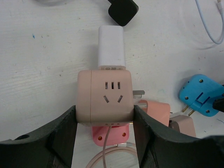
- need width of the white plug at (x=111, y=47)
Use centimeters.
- I'd put it at 2.9 cm.
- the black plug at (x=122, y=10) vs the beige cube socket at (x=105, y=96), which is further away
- The black plug is further.
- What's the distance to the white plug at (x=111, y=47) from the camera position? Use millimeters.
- Roughly 154 mm.
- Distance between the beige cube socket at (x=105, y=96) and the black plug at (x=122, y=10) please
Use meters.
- My estimate is 0.131 m.
